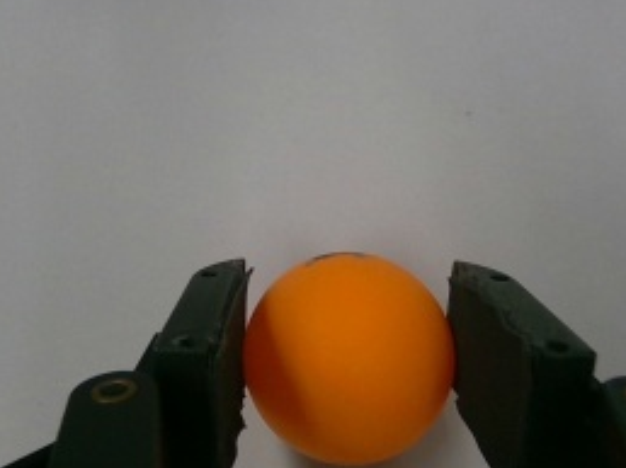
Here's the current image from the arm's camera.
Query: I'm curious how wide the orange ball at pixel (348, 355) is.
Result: 32 mm
